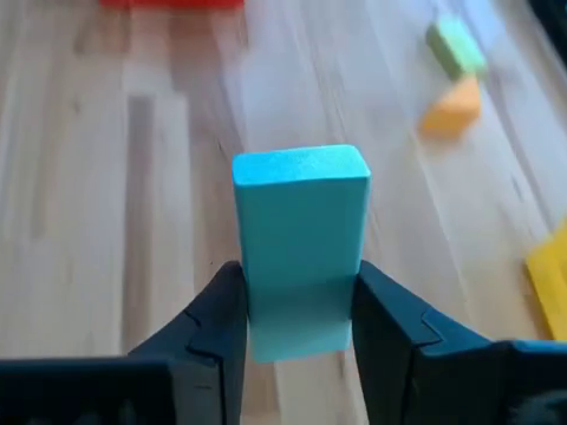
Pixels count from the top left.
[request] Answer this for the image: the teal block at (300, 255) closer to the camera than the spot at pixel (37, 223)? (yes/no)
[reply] yes
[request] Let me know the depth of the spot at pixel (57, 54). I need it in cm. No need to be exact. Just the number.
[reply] 29
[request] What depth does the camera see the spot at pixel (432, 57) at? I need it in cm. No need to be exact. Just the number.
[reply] 37
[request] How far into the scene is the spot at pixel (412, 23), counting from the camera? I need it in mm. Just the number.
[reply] 385
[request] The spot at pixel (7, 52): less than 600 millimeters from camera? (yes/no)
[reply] yes
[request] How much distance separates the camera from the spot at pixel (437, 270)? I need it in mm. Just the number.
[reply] 275
